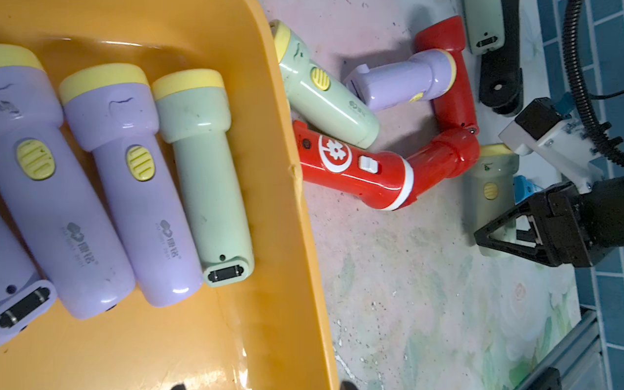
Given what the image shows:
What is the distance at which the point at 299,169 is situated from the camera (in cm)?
18.9

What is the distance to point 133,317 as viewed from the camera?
0.186 meters

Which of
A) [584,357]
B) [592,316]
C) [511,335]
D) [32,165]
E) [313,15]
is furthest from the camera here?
[592,316]

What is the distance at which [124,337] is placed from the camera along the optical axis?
0.597ft

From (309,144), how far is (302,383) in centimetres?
15.2

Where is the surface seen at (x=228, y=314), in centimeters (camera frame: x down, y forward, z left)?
(7.9, 22.5, 6.0)

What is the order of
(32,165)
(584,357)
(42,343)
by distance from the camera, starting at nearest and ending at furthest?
(32,165), (42,343), (584,357)

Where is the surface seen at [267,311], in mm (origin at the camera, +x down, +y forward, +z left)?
(74, 219, 31)

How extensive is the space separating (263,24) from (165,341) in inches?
7.35

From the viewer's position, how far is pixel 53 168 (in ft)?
0.444

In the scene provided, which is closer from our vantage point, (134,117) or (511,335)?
(134,117)

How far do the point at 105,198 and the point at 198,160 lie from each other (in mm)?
56

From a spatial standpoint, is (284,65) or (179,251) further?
(284,65)

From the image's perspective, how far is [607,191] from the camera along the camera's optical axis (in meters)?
0.323

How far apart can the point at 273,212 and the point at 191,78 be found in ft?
0.288

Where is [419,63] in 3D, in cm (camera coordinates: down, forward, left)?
(-11.8, 33.8, -9.9)

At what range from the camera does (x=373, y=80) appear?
11.84 inches

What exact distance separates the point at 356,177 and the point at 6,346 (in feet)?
0.797

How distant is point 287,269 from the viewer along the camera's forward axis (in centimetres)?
20.0

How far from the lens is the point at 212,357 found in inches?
8.49

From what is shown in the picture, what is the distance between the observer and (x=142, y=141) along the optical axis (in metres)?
0.163

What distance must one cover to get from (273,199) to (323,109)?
0.094 meters

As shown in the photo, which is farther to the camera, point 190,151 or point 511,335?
point 511,335
